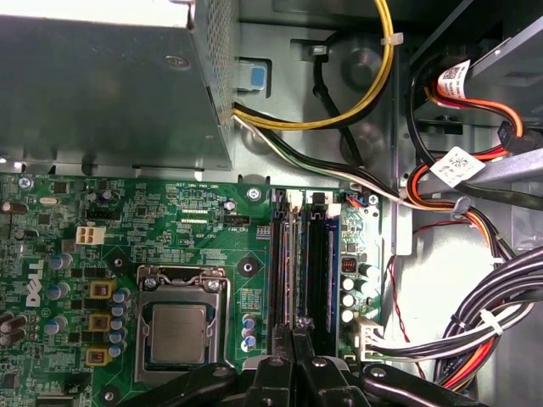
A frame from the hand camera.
the green motherboard distance to camera: 19.8 cm
the processor socket physical width: 3.1 cm
the processor socket camera distance: 18.8 cm
measured distance the metal power supply box located at x=103, y=85 to the green motherboard located at x=196, y=220: 11.8 cm
